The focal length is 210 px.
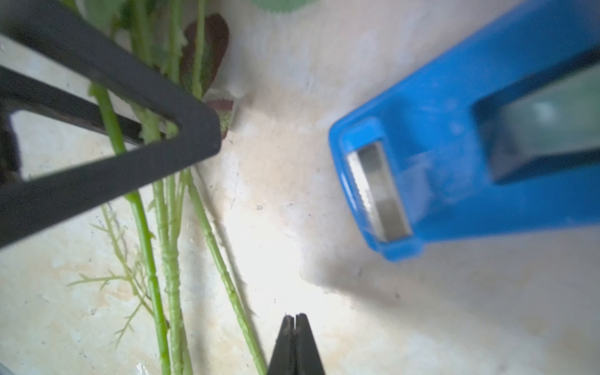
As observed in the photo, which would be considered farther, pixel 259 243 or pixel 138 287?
pixel 138 287

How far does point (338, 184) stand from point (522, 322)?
9.5 cm

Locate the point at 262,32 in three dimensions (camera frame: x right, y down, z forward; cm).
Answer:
(-1.5, -6.7, 9.4)

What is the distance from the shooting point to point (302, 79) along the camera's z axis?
9.3cm

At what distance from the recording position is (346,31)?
0.085 m

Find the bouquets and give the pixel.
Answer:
(169, 259)

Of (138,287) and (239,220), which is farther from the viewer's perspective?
(138,287)

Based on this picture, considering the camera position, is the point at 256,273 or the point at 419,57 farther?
the point at 256,273

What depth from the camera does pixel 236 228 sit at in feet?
0.389

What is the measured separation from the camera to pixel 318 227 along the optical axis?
10.6 cm

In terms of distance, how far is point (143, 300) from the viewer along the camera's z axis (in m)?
0.150

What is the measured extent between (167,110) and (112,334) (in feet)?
0.655

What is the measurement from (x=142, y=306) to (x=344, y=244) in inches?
6.11

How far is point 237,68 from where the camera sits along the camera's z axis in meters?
0.100

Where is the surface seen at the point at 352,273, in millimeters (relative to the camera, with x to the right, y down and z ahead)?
(28, 38, 106)

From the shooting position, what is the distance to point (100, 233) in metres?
0.149

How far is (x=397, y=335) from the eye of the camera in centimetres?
10.6
